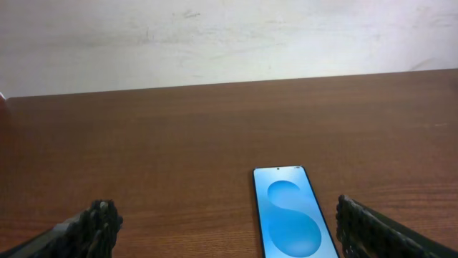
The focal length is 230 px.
> what's the forward distance to the phone from the fingertips along the tool axis
(in centimetres)
11.8
> how much to nudge the hand left or right for the phone
(in centimetres) Positive means right.
+7.7
> What vertical jog, in the gripper frame, puts the fingertips in line with the phone? (in centimetres) Positive means up.
-14.9
